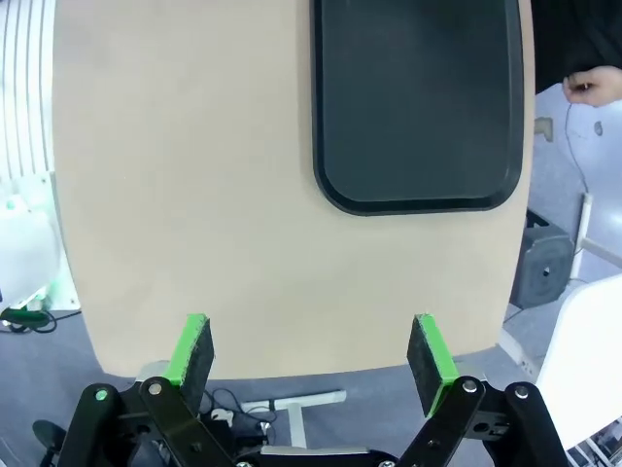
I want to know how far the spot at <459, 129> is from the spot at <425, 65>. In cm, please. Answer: 8.5 cm
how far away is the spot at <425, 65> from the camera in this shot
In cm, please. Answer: 34.4 cm
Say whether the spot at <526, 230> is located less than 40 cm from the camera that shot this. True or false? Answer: false
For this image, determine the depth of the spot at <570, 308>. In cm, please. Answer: 51.5 cm
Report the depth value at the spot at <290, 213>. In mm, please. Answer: 384 mm
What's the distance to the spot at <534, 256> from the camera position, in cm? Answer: 100.8 cm
